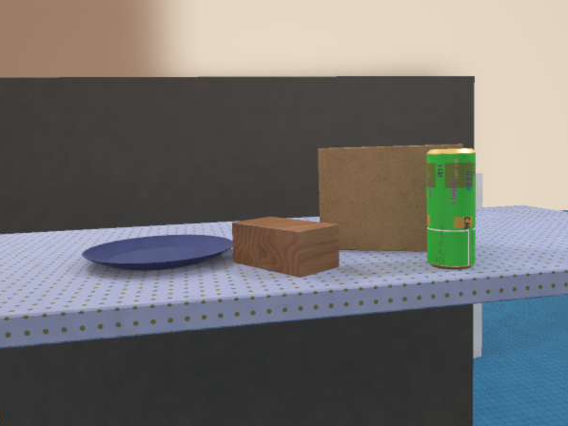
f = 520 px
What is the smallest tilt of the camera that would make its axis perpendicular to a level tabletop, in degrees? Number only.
83
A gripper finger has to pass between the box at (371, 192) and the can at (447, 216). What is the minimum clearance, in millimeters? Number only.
48
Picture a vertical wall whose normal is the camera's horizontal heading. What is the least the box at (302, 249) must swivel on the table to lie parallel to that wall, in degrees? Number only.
47
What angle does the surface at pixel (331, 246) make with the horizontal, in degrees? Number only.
90
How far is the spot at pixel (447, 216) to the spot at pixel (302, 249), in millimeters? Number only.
165
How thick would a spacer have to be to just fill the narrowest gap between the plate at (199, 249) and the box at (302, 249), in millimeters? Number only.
7
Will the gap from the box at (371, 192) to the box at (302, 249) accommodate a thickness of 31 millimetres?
Yes.
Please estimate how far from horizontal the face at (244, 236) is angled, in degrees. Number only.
90
